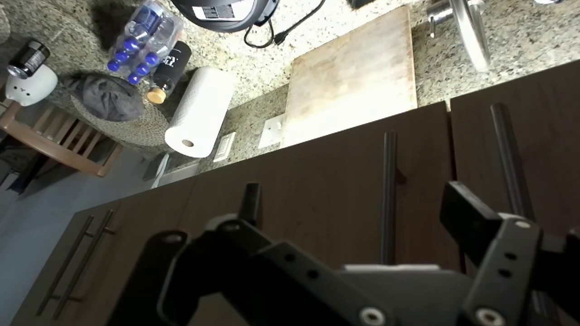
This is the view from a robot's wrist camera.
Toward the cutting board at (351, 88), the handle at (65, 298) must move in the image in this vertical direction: up.
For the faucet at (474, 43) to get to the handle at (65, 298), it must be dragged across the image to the left.
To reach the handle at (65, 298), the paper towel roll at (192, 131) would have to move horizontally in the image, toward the left.
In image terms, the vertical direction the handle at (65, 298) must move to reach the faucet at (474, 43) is up.
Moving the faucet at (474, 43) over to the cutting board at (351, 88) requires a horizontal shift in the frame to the left.
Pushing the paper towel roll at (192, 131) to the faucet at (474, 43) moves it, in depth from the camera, closer
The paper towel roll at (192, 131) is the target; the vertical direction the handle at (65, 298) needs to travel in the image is up.
